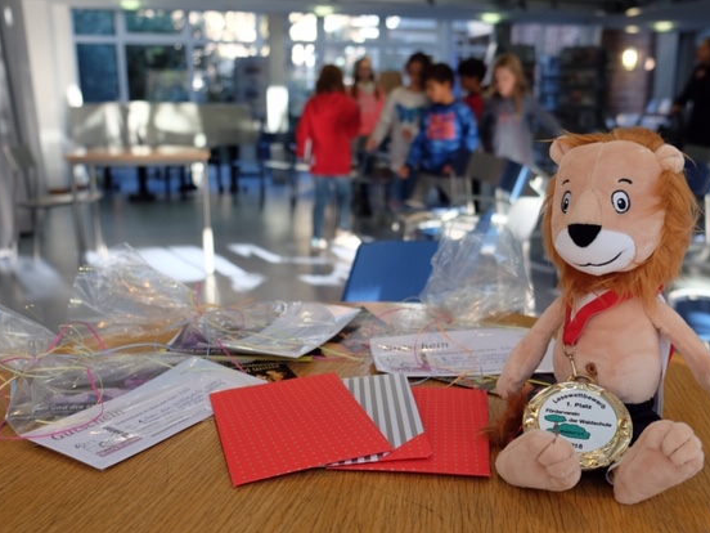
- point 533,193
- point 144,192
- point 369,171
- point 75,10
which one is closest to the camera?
point 533,193

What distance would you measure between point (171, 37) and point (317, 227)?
661 cm

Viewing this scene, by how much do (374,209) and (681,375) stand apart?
5.66 meters

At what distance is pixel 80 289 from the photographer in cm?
122

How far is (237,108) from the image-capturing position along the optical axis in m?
9.12

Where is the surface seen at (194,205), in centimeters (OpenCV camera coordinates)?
(-176, -67, 747)

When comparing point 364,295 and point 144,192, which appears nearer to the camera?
point 364,295

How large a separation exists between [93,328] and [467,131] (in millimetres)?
3642

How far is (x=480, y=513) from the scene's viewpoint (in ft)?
2.34

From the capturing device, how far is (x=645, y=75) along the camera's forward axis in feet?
45.7

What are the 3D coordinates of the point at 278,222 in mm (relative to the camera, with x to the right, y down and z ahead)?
(-722, -419, 6420)

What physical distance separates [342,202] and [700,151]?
11.9 feet

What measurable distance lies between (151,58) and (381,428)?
420 inches

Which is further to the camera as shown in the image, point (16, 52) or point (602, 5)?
point (602, 5)

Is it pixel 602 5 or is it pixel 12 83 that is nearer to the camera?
pixel 12 83

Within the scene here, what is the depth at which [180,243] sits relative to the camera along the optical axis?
540 centimetres

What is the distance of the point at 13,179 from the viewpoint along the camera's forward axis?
17.7 ft

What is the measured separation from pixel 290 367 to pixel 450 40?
12419mm

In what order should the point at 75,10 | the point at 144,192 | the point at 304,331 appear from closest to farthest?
the point at 304,331 → the point at 144,192 → the point at 75,10

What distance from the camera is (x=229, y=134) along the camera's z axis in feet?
29.5

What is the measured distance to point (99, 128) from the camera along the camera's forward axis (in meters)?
8.71

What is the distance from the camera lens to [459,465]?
80cm

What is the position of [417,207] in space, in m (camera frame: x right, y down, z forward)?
(0.38, -0.36, 4.19)
